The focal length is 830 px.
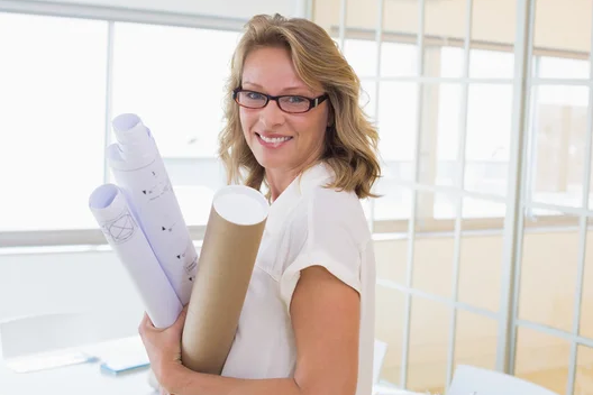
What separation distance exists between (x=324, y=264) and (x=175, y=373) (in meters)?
0.28

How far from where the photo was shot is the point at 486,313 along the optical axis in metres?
3.47

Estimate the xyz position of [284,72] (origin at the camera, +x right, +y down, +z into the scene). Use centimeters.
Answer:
(-2, -19, 128)

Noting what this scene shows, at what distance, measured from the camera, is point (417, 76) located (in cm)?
387

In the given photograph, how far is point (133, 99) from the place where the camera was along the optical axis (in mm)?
6142

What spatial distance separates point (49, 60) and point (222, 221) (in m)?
4.02

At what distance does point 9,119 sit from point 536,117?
156 inches

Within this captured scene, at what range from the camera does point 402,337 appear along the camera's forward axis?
3.97 metres

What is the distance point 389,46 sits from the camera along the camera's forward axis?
13.2 feet

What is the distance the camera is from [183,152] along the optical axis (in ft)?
20.9

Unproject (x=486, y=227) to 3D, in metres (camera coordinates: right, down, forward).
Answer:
(0.80, 0.13, 3.50)

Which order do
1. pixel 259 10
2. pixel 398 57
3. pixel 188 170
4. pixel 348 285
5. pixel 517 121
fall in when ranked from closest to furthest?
pixel 348 285 → pixel 517 121 → pixel 398 57 → pixel 259 10 → pixel 188 170

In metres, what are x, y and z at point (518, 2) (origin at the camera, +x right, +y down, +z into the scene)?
(0.87, -0.76, 3.25)

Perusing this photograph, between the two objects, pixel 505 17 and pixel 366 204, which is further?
pixel 366 204

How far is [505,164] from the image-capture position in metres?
3.37

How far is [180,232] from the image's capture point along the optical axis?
121 centimetres

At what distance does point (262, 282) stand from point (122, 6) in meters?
3.55

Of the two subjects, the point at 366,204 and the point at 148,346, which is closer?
the point at 148,346

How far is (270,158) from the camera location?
1.32 metres

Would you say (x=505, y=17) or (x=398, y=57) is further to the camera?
(x=398, y=57)

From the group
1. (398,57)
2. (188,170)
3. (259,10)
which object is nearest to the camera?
(398,57)

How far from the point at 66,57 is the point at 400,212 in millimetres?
2171

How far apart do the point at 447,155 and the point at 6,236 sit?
2326 millimetres
